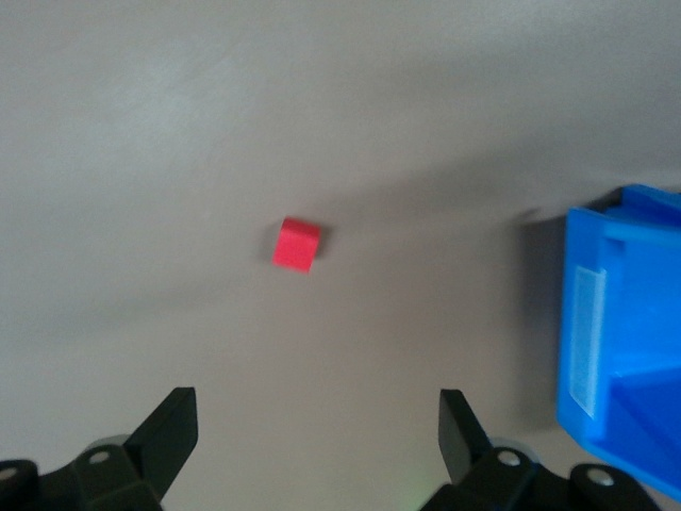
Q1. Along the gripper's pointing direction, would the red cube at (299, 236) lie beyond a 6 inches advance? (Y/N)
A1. Y.

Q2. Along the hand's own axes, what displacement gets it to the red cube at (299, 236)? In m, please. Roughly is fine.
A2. 0.03 metres left, 0.07 metres up, 0.20 metres forward.

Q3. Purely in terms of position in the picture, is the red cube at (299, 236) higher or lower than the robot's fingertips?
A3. Higher.

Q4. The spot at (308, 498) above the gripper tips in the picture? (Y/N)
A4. N.

